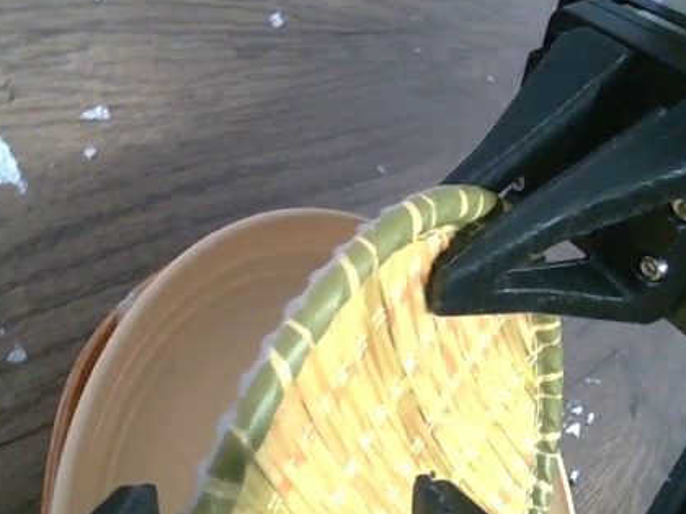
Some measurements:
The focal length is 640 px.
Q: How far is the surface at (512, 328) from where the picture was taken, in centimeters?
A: About 20.1 centimeters.
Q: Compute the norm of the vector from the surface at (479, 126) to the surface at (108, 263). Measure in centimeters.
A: About 26.3 centimeters.
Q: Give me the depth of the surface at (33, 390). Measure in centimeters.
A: About 16.8 centimeters.
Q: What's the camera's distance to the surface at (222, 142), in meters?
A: About 0.250 meters.
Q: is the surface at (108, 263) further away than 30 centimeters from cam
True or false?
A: False.
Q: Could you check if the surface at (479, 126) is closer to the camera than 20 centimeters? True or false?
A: False.
